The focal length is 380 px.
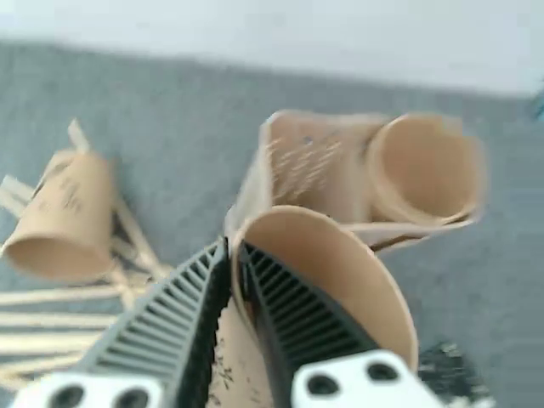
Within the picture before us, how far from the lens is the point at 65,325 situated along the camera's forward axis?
0.315 m

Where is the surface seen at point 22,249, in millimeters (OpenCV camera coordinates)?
(-189, 34, 292)

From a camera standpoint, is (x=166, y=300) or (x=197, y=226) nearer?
(x=166, y=300)

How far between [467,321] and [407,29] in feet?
1.042

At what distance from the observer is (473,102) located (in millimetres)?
539

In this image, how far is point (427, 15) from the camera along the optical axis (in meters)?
0.400

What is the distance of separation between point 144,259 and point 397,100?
370mm

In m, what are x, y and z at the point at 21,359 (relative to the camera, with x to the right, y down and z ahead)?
(-0.194, 0.119, 0.298)

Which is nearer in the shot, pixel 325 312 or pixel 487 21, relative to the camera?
pixel 325 312

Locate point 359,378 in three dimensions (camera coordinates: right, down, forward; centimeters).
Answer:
(1.7, 3.3, 7.3)

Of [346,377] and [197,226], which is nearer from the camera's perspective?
[346,377]

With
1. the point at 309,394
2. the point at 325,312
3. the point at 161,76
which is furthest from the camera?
the point at 161,76

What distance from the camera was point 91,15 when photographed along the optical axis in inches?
14.41

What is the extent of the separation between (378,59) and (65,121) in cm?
34.7

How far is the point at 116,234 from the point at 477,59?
0.450 meters

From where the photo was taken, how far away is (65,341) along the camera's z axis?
1.016 ft

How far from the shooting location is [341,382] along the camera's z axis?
0.073 metres

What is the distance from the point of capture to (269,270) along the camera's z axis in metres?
0.114

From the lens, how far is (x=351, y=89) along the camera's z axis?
48.9 centimetres

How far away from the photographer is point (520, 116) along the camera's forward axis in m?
0.555

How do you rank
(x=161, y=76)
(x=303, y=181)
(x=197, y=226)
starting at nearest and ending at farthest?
(x=303, y=181) → (x=197, y=226) → (x=161, y=76)

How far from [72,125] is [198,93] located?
0.437ft

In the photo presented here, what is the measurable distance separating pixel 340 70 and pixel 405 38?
7.8cm
